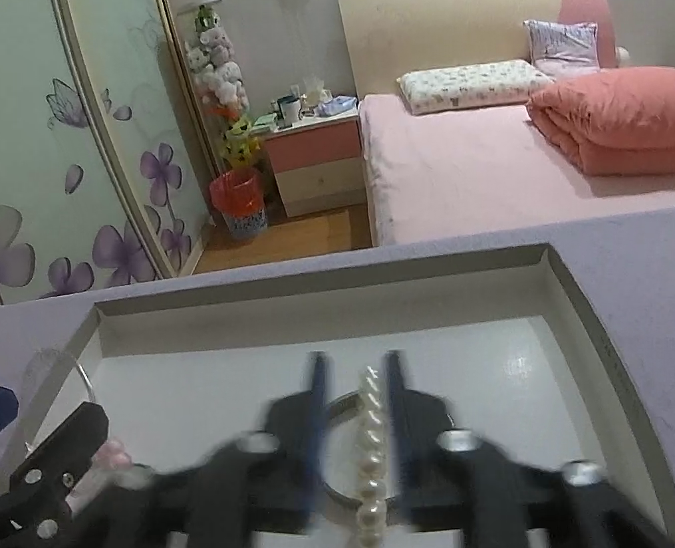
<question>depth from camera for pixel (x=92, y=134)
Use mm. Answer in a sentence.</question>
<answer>The camera is separated from pixel (x=92, y=134) by 1206 millimetres.</answer>
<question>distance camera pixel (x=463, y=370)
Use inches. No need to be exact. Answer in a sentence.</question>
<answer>The camera sees pixel (x=463, y=370) at a depth of 8 inches.</answer>
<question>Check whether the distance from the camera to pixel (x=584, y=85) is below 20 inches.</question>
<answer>no</answer>
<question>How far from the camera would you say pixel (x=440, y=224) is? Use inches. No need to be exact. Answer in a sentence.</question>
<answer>In camera coordinates, pixel (x=440, y=224) has a depth of 35 inches.</answer>
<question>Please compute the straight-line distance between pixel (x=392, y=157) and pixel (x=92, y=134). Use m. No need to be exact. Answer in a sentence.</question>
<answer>Pixel (x=392, y=157) and pixel (x=92, y=134) sit about 1.06 metres from each other.</answer>
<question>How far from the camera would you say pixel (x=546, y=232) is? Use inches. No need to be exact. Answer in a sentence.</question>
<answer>The range from the camera to pixel (x=546, y=232) is 11 inches.</answer>
